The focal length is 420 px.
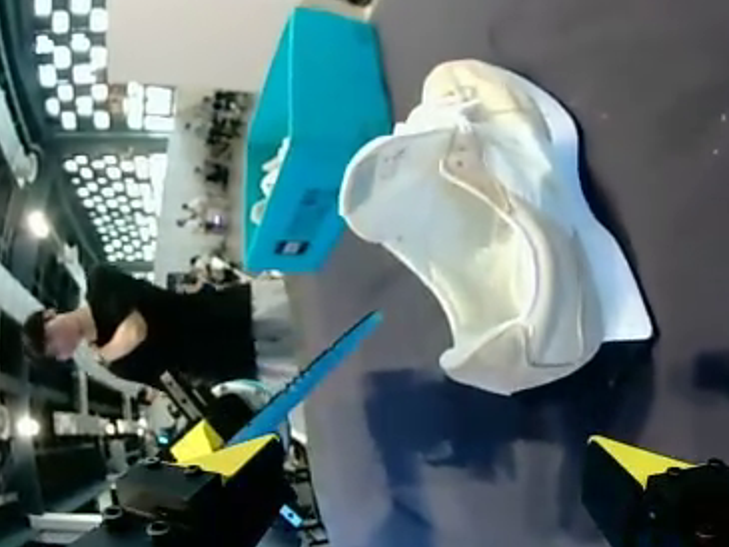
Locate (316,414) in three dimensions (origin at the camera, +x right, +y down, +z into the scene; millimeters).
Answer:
(-104, 285, 825)

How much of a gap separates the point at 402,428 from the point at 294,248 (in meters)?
0.35

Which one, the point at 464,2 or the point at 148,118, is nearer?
the point at 464,2

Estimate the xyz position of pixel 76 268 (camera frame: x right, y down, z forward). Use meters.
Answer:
(-5.606, -0.159, 6.746)

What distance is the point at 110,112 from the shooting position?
19.862 feet

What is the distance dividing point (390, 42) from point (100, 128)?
7716 mm

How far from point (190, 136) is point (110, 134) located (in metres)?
1.56

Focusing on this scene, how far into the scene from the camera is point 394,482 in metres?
0.51

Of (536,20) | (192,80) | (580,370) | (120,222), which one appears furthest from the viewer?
(120,222)

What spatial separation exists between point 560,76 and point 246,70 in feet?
20.63

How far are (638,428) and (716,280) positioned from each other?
0.347ft

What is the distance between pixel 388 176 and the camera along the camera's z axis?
0.751 feet

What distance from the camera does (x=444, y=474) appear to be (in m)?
0.41

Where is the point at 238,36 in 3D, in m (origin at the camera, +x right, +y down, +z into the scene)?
(-1.860, -3.240, 4.997)

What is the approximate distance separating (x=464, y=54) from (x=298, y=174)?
24.4 cm

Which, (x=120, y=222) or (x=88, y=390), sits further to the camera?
(x=120, y=222)

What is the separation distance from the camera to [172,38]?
15.580 ft

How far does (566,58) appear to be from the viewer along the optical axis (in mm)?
266

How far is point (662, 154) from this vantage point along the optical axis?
0.653ft

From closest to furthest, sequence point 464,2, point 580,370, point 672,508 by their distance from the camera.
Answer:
point 672,508 → point 580,370 → point 464,2

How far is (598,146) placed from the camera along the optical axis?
9.64 inches

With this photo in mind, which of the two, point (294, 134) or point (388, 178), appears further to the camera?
point (294, 134)

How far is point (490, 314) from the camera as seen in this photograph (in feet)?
0.83
